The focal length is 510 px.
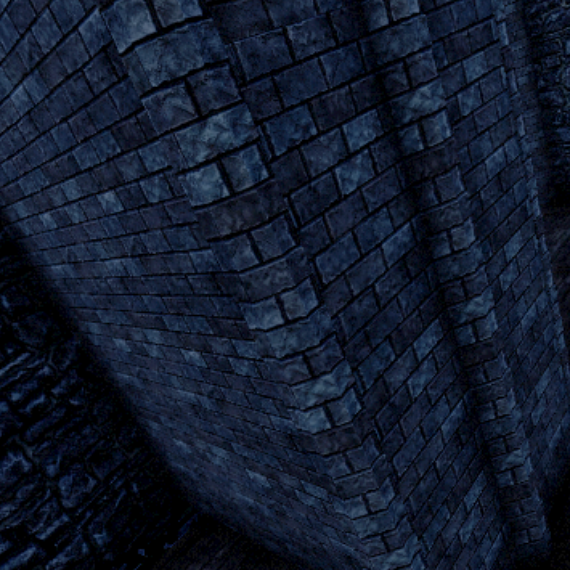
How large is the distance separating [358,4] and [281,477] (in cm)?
382

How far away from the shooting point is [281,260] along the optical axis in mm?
2707

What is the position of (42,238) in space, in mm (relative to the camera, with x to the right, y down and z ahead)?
(-2610, -475, 5683)

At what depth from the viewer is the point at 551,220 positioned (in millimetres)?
11855

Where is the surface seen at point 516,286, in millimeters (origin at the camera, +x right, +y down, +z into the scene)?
(2062, 30, 4534)

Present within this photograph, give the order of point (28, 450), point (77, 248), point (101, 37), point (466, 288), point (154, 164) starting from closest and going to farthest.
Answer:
point (101, 37) < point (154, 164) < point (466, 288) < point (77, 248) < point (28, 450)

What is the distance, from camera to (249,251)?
269 cm

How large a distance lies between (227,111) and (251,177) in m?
0.31

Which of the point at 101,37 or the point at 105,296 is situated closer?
the point at 101,37

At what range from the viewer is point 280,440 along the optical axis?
14.2ft

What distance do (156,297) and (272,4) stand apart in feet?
8.48

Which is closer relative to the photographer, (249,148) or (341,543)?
(249,148)

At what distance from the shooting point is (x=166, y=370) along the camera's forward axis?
5.26m

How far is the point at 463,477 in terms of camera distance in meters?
3.95

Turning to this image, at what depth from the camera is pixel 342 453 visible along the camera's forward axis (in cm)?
313

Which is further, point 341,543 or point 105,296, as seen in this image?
point 105,296

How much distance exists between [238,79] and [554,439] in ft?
15.7

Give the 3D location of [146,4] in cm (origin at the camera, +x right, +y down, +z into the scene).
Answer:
(-59, -119, 232)

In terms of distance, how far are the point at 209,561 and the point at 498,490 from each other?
388cm

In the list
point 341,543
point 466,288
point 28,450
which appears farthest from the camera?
point 28,450

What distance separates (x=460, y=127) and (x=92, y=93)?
259cm

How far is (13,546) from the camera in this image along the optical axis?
235 inches

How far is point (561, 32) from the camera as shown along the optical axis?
11.4 metres
